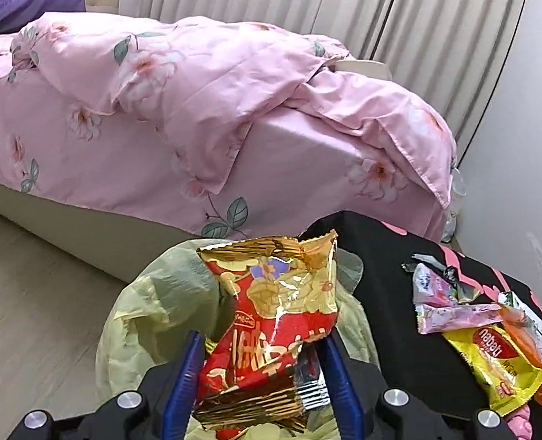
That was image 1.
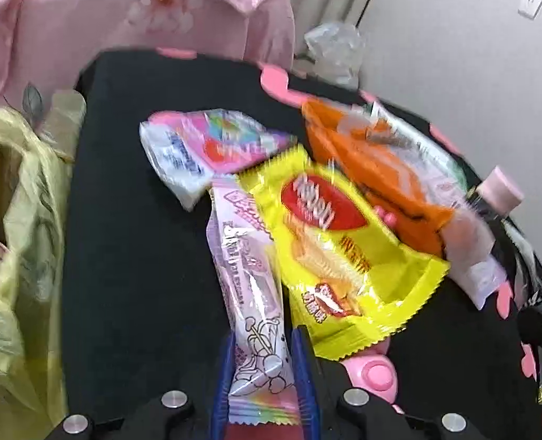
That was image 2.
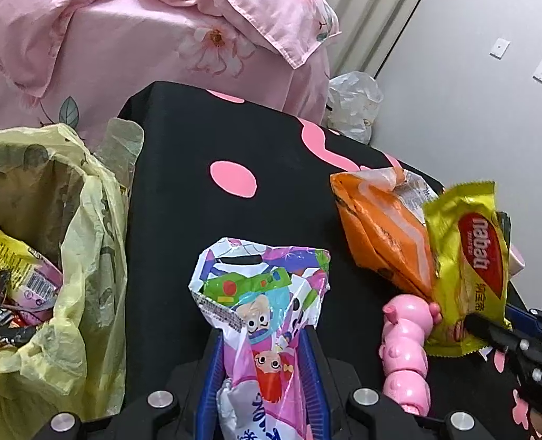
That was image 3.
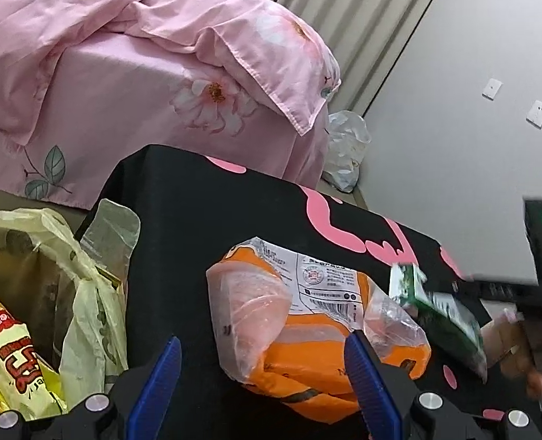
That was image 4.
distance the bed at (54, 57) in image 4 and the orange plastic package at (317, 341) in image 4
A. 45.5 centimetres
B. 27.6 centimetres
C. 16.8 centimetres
A.
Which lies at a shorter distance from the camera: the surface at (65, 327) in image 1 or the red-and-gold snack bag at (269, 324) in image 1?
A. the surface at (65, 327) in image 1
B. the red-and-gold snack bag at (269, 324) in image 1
B.
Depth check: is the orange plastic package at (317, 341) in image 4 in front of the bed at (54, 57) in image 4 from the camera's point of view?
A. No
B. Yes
B.
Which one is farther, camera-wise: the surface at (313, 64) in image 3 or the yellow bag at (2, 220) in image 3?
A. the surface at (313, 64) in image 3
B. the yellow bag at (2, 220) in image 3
A.
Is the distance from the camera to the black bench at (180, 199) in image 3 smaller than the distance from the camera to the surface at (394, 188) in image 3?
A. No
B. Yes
B.
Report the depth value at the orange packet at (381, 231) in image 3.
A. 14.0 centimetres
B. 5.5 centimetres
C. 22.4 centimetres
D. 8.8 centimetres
C.
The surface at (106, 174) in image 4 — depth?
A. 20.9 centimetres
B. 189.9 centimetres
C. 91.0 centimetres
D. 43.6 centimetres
D.
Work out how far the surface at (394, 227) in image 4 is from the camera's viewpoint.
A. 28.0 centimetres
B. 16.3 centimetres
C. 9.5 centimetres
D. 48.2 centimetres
D.
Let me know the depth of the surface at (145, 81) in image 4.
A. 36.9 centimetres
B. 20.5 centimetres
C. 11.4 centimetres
A.
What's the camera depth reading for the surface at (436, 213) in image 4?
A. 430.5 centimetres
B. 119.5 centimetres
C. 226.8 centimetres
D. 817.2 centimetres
B.
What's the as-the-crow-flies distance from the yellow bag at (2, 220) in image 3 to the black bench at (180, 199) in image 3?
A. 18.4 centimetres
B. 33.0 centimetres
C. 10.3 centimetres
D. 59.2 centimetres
A.
